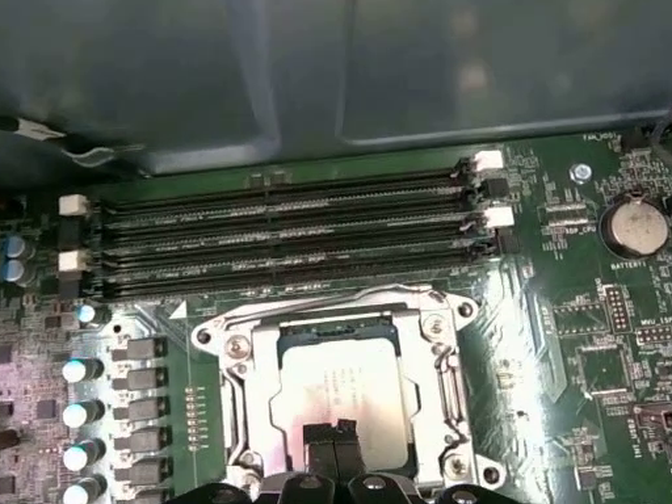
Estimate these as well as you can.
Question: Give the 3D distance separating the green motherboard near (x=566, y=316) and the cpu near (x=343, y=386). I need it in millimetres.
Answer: 85

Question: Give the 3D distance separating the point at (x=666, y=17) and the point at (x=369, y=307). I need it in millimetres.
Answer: 119

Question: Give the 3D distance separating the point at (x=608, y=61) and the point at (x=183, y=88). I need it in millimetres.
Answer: 125

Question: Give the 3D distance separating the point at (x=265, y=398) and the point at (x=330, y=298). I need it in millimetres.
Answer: 41

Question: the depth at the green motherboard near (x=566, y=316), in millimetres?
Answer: 193

